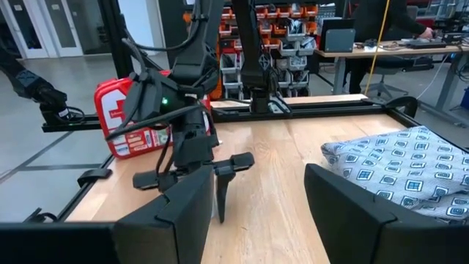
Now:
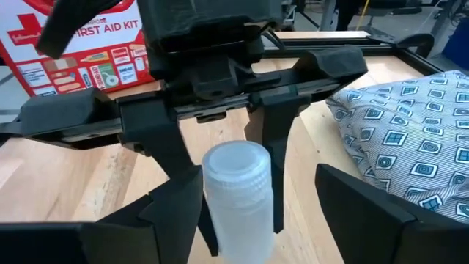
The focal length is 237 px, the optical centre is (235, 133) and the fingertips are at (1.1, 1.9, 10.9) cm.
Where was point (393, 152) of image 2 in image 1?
[363, 184]
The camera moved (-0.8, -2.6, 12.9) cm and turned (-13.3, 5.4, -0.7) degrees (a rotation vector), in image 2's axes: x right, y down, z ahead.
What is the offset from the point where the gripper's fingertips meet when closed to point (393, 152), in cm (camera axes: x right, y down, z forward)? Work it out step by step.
Same point in image 1: (363, 184)
Lens distortion: small
Without the rotation = (363, 184) rotated by (13.3, -5.4, 0.7) degrees = (333, 129)
Parallax in x = 333 - 393 = -60 px
Pixels from centre = 333 - 235 = 98 px
Depth = (focal length * move right - pixels from centre * move ahead) / parallax = (237 * (-0.8) - 98 * 12.9) / (-60) = (-189.6 - 1264.2) / (-60) = -1453.8 / (-60) = 24.2 cm
Right of the camera ≈ 16.3 cm
Down from the camera ≈ 1.9 cm
Offset = (right, down, depth) - fingertips = (16.3, 1.9, 24.2) - (1.1, 1.9, 10.9) = (15.2, 0.0, 13.3) cm
If I closed now, would that point be between the fingertips? no
